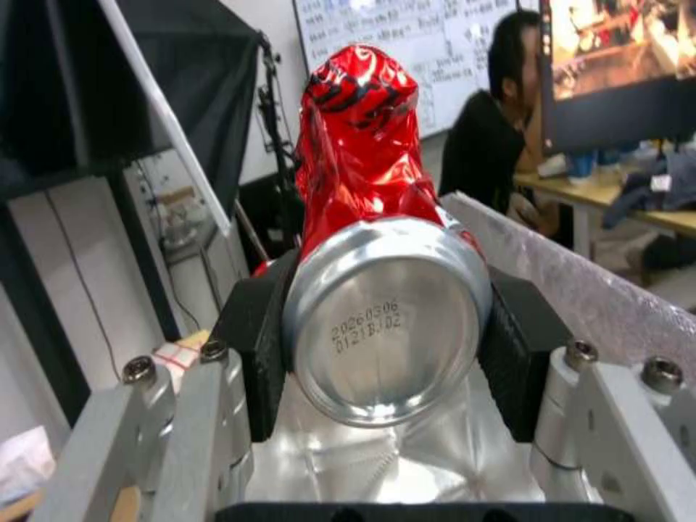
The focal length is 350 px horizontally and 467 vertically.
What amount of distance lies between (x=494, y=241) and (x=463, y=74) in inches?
92.01

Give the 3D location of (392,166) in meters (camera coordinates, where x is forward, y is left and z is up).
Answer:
(0.115, -0.014, 0.023)

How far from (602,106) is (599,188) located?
0.191 meters

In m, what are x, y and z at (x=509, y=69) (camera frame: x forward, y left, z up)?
(1.320, -0.601, 0.542)

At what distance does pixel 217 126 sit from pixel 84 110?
0.349 m

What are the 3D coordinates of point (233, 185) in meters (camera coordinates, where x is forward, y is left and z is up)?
(1.136, 0.375, 0.181)

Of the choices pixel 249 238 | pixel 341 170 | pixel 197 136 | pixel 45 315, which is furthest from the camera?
pixel 249 238

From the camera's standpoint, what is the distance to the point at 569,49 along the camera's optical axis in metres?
1.018

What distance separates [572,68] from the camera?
40.47 inches

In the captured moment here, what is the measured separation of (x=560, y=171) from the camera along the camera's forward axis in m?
1.227

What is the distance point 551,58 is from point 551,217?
504mm

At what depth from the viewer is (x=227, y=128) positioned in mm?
1098

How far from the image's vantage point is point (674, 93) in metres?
0.932

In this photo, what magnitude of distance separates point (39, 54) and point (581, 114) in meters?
1.349

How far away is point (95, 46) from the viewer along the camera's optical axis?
798 millimetres

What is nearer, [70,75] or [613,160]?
[70,75]

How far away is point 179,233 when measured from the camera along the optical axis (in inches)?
66.10

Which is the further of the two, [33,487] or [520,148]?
[520,148]

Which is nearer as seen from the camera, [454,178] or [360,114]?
[360,114]

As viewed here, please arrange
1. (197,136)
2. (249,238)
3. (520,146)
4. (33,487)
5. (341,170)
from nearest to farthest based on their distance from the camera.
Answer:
(341,170)
(33,487)
(197,136)
(520,146)
(249,238)

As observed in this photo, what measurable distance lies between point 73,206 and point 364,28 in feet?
6.005

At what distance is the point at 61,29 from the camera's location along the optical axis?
709 millimetres

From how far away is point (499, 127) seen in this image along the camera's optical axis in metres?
1.382
